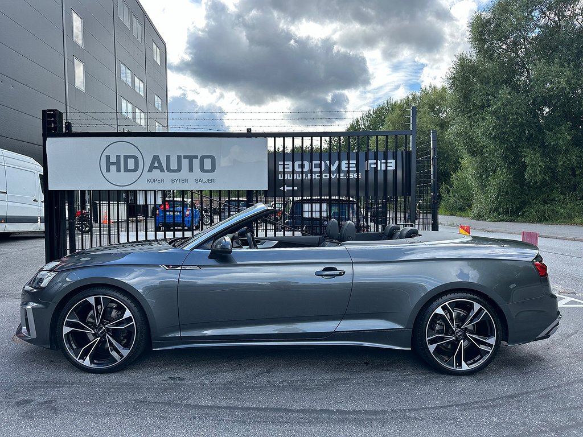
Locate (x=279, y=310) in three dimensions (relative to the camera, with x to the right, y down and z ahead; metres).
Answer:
(-0.10, 0.74, 3.36)

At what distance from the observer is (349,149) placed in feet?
21.2

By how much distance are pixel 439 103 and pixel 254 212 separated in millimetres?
47714

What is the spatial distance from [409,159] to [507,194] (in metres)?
20.2

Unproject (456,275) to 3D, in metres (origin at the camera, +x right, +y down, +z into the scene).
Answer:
(1.34, 0.46, 3.40)

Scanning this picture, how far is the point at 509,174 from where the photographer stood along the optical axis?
76.3ft

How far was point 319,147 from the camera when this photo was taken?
7.42 meters

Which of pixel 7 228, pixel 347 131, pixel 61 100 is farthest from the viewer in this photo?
pixel 61 100

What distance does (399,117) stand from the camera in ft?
151

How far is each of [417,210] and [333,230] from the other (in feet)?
11.9

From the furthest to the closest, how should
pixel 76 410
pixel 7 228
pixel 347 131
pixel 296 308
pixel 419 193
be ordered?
pixel 7 228 → pixel 419 193 → pixel 347 131 → pixel 296 308 → pixel 76 410

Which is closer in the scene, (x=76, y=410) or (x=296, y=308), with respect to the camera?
(x=76, y=410)

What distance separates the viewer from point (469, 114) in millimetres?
24531

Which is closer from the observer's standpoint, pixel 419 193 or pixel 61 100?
pixel 419 193

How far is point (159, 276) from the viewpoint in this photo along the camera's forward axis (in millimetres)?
3373

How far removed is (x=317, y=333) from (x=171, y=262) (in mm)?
1321

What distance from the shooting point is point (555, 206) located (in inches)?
872

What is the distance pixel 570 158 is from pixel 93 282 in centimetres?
2429

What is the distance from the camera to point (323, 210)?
690cm

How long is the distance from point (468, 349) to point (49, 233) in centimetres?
585

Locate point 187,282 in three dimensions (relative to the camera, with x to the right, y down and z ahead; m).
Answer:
(-0.83, 0.51, 3.35)

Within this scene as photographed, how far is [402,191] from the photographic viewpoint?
6.82 m

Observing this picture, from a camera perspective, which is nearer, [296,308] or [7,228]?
[296,308]
